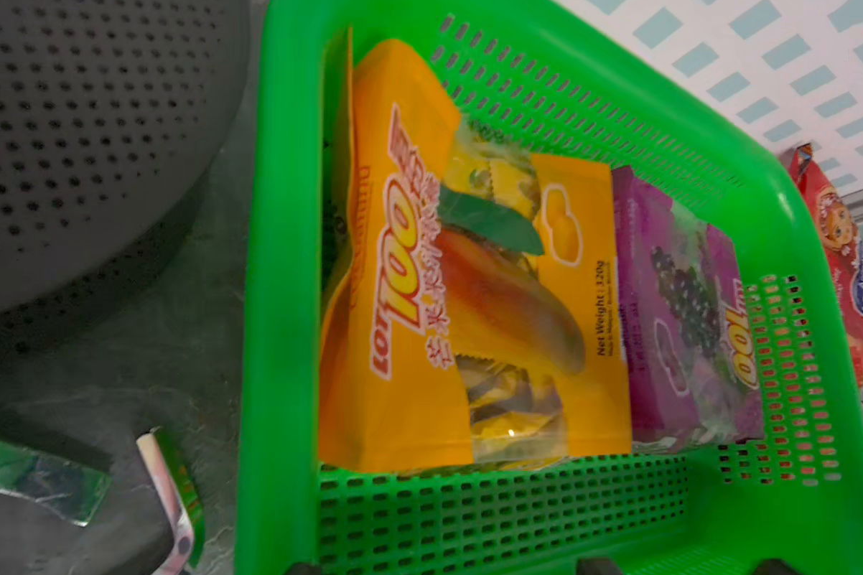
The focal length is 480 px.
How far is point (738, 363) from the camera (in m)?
0.309
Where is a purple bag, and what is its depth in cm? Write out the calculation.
Location: (687, 329)
Opposite edges: (675, 202), (699, 445)
Apparent size = √((699 - 675)² + (445 - 202)²) = 244 px
Real size ≈ 13.5 cm
Depth = focal length × real size / apparent size = 480 × 13.5 / 244 = 26.6 cm
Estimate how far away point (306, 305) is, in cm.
11.9
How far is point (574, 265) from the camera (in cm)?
22.7
